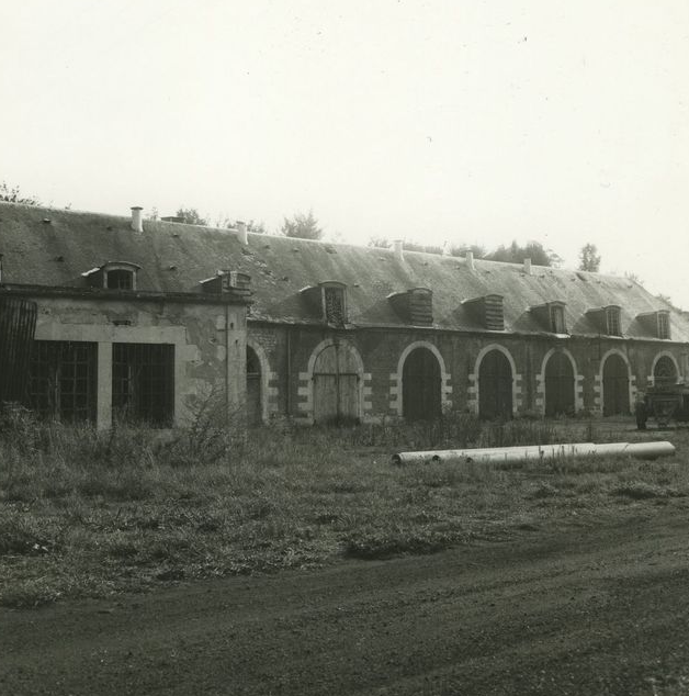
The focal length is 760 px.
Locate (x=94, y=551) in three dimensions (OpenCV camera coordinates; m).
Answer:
(-2.06, 1.68, 6.30)

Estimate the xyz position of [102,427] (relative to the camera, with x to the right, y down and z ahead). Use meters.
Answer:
(-5.05, 1.66, 15.90)

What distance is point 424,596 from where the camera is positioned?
16.6 feet

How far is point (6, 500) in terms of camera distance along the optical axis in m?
8.84

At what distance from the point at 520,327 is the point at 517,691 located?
2538cm

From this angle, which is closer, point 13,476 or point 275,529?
point 275,529

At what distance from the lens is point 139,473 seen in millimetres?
10109

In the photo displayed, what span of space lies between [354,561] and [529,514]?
2.74 metres

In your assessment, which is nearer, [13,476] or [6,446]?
[13,476]

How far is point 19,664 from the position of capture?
388 cm

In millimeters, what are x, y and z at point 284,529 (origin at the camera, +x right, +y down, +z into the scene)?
(-557, 1691, 7096)

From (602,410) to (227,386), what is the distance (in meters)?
18.4

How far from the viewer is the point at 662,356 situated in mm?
32179

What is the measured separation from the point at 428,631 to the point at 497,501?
15.4 feet

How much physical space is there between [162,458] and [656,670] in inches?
370

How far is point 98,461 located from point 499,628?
27.2 feet

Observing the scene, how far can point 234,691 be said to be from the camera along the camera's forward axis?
11.7 ft

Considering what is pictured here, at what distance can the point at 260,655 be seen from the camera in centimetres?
400

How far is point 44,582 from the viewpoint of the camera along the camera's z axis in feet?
17.7

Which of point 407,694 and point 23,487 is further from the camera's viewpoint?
point 23,487

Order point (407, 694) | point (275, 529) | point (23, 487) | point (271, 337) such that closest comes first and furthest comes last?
point (407, 694) → point (275, 529) → point (23, 487) → point (271, 337)

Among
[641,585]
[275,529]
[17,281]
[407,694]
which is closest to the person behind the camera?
[407,694]

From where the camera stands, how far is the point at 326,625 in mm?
4495
